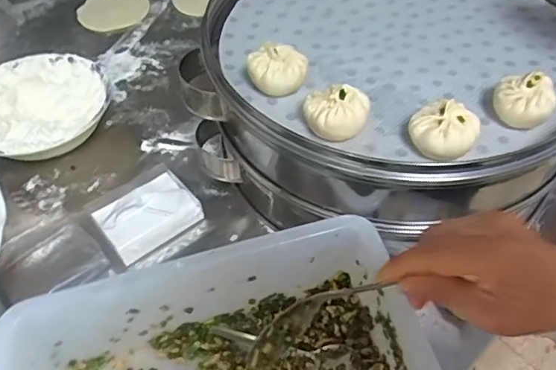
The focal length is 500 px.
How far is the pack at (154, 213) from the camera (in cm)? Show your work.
Opposite edges: (109, 243), (188, 190)
Physical size ≈ 12.0 cm
Size in pixels = √((188 - 109)² + (243 - 190)²) = 95 px
Distance from the camera = focal length × physical size / size in pixels = 500 × 12.0 / 95 = 63.2 cm
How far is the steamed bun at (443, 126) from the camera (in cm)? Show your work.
Opposite edges: (406, 129), (481, 129)
Physical size ≈ 7.8 cm
Size in pixels = 481 - 406 = 75 px
Distance from the camera = focal length × physical size / size in pixels = 500 × 7.8 / 75 = 52.0 cm
